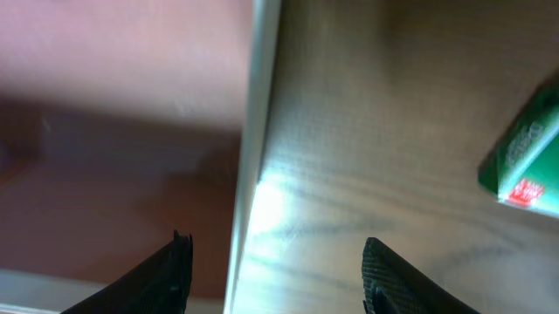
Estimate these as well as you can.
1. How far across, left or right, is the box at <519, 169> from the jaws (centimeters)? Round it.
right by 12 cm
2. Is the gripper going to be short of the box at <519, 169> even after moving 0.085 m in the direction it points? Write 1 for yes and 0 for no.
0
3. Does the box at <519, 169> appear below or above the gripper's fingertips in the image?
above
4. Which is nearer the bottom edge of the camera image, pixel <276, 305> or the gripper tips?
pixel <276, 305>
